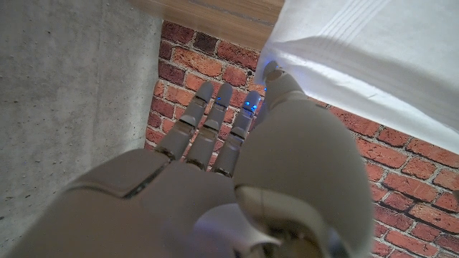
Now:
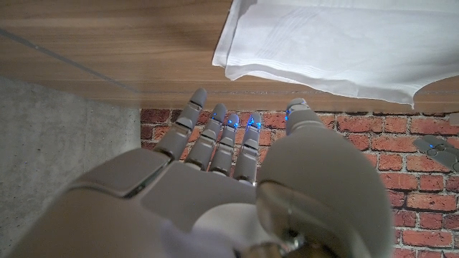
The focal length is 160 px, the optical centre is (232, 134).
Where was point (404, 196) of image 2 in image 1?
[411, 203]
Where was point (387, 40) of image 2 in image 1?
out of view
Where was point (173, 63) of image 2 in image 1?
out of view
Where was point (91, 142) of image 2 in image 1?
[106, 43]
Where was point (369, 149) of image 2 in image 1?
[403, 148]
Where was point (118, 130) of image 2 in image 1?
[136, 39]
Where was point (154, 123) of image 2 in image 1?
[175, 42]
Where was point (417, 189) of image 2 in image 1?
[430, 203]
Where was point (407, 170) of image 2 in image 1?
[433, 182]
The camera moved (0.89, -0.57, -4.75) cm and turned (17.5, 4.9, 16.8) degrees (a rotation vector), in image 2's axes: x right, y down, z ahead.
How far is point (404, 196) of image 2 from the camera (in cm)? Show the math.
Same point in image 1: (411, 203)
Lens distortion: small, but non-square pixels can throw off triangulation
Depth ≈ 62.6 cm
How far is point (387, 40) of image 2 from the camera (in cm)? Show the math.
Same point in image 1: out of view, so can't triangulate
Depth ≈ 18.9 cm
